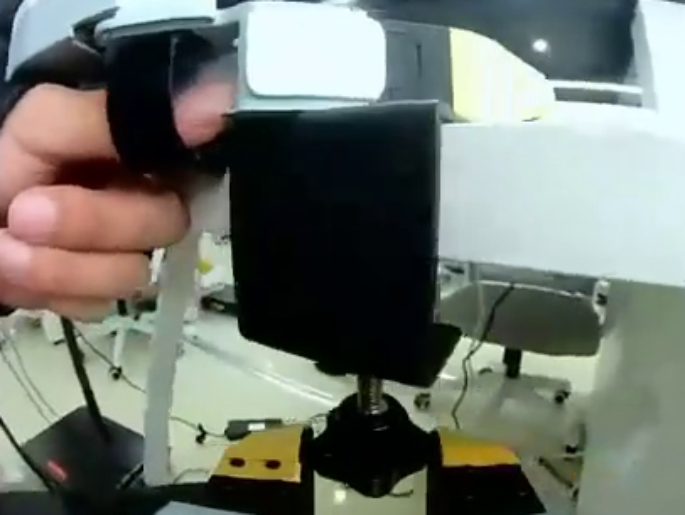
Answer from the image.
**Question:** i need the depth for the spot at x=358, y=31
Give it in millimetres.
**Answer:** 69 mm

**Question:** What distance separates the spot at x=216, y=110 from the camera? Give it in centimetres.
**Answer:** 7.5 cm

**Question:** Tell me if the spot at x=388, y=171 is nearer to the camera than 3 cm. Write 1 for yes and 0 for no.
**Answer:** 0

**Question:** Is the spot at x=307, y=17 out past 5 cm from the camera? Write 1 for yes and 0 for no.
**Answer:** 1

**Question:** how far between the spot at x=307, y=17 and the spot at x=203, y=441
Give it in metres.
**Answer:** 1.151 m

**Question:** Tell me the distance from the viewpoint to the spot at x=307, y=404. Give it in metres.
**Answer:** 1.198 m

